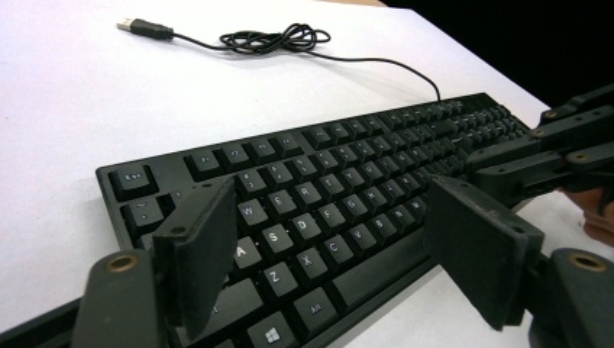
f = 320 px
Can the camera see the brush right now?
no
Depth reading at point x=277, y=229 (cm)?
16.6 centimeters
Find the keyboard. Give the pixel, then the depth in cm.
x=341, y=196, 20.0 centimeters
Measured from the camera, is point x=252, y=206 farther than point x=204, y=45?
no
